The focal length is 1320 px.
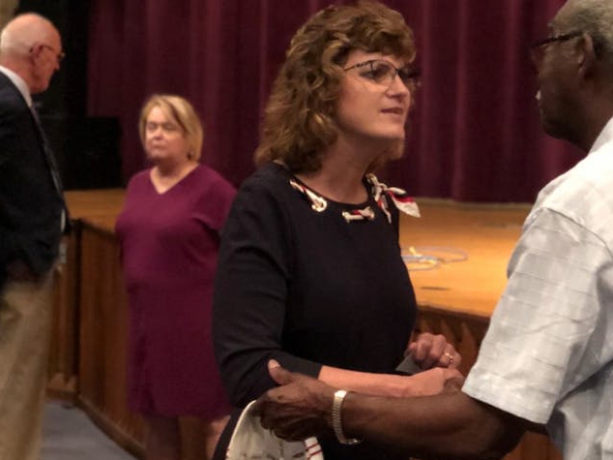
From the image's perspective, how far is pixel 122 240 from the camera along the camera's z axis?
4.14 m

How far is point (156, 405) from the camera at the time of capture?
400 centimetres

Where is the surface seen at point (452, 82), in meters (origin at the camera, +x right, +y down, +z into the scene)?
(0.71, -0.72, 6.48)

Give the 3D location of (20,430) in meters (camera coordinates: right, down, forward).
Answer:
(-0.77, 0.54, 3.55)

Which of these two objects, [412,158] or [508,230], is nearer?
[508,230]

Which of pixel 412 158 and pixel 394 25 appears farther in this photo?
pixel 412 158

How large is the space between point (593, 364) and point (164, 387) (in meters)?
2.72

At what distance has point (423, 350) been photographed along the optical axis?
1.96m

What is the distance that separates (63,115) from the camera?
7458 millimetres

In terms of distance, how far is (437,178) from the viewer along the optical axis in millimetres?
6578

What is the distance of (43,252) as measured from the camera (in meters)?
3.48

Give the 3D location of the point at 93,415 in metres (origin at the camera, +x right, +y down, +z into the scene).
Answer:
(-0.88, 0.77, 5.43)

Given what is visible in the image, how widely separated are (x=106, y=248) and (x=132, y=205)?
1.12 meters

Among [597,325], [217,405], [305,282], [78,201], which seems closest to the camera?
[597,325]

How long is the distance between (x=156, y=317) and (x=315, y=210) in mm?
2122

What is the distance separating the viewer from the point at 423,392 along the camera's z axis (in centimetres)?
188

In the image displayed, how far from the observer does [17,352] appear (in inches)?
139

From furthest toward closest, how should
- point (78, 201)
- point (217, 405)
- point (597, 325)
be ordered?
point (78, 201) → point (217, 405) → point (597, 325)

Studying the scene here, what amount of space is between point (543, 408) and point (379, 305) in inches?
23.8

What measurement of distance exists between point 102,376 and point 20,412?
1.75 m

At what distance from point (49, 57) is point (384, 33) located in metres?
1.90

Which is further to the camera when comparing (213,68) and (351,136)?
(213,68)

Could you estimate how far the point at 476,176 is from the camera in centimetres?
635
